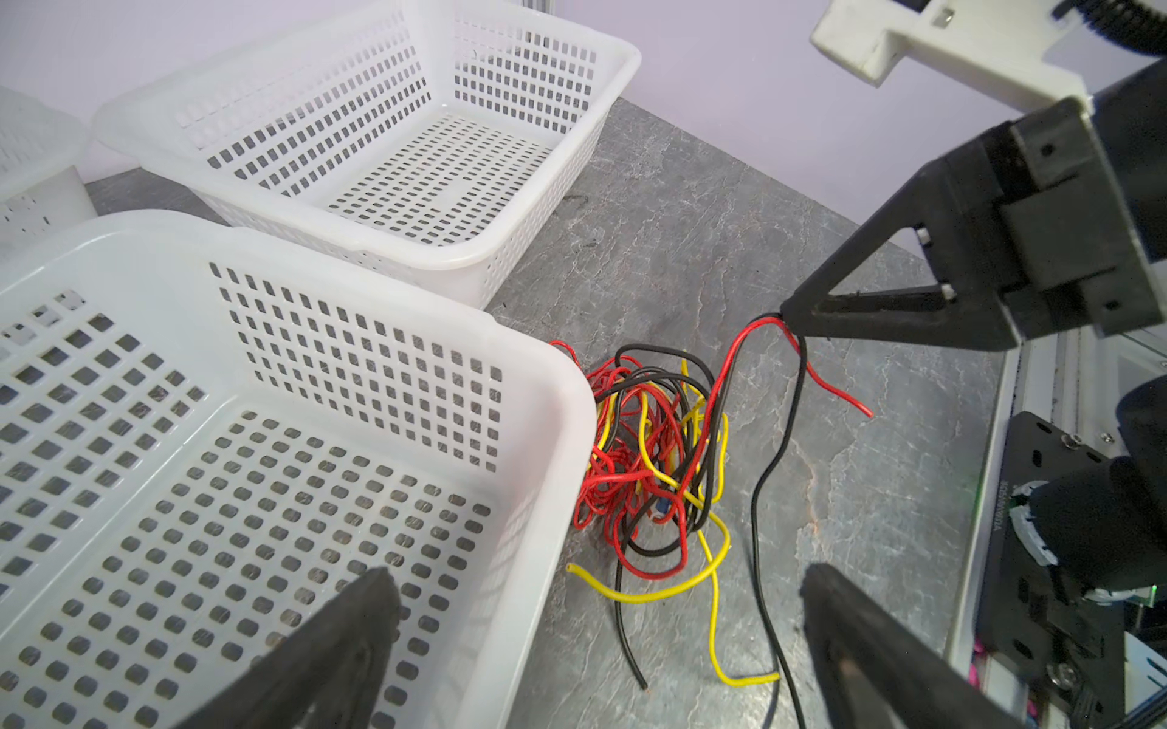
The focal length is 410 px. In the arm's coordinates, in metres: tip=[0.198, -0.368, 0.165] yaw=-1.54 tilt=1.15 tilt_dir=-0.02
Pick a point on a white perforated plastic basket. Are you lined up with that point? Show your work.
White perforated plastic basket: at (269, 423)
Where the gripper would land, going straight down: (554, 659)
Error right in the picture: about -0.183 m
Error up in the picture: about 0.113 m
Picture right, in the arm's axes = (cos(yaw), sin(yaw)) = (cos(-1.54), sin(-1.54)) = (0.031, -1.000)
Picture up, in the arm's axes = (-sin(yaw), cos(yaw)) = (1.000, 0.031)
Move = error right * picture right + error up * picture up = -0.183 * (0.031, -1.000) + 0.113 * (1.000, 0.031) = (0.107, 0.187) m
Target = tip + move = (0.198, -0.368) + (0.107, 0.187) = (0.305, -0.181) m
Distance to move = sqrt(0.107^2 + 0.187^2) = 0.215 m
Lined up (within 0.02 m)? 0.215 >= 0.02, so no
